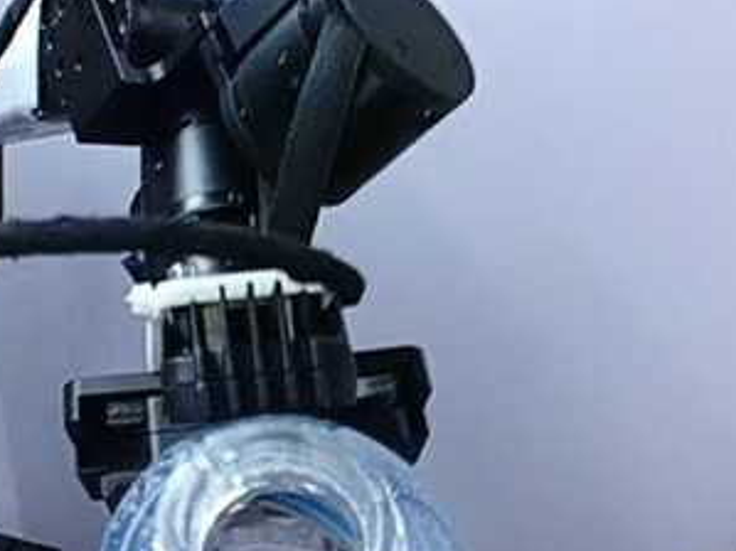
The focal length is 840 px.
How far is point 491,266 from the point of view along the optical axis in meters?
0.697

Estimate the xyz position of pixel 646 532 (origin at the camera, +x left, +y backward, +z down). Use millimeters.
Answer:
(-278, -796, 263)

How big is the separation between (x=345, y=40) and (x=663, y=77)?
51.5 centimetres

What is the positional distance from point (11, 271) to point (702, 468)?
669 mm

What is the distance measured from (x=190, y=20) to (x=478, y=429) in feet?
1.722

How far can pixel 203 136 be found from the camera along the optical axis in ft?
0.913

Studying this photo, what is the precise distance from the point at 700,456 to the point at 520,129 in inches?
14.92

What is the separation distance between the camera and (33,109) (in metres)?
0.335

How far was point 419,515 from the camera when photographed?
135 millimetres

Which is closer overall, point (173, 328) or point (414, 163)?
point (173, 328)

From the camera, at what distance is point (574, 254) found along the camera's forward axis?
70.3 cm

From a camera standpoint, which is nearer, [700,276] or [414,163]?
[414,163]

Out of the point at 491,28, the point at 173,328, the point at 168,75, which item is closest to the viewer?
the point at 173,328

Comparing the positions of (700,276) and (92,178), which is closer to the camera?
(92,178)

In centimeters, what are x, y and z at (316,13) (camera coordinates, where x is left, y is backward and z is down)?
(1.5, -23.9, -7.7)

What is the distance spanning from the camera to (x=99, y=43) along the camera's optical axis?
0.289m

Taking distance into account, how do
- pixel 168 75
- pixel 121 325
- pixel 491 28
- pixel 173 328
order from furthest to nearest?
pixel 121 325 > pixel 491 28 > pixel 168 75 > pixel 173 328

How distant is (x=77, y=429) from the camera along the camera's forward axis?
22.0 centimetres

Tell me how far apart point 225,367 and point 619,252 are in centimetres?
58.7

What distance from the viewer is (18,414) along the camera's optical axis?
0.704 metres

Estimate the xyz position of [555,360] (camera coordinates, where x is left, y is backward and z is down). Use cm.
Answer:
(-16.4, -72.9, 7.6)

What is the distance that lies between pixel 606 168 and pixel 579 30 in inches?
4.64

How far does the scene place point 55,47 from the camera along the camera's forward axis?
0.310 m
